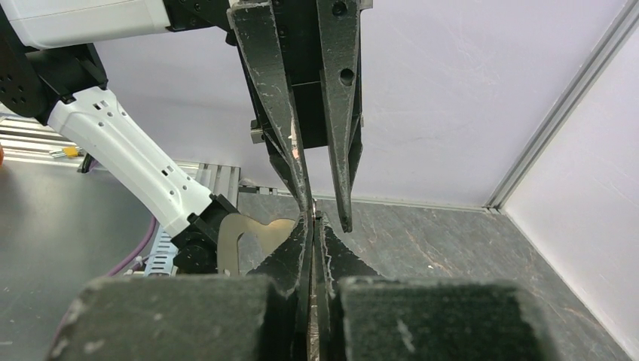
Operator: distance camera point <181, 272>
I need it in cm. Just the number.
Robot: 44.0
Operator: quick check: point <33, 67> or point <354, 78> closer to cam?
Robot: point <354, 78>
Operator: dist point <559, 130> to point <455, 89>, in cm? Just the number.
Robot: 29.3
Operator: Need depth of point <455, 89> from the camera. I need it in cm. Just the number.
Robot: 70.8
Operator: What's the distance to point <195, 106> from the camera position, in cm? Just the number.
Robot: 65.7
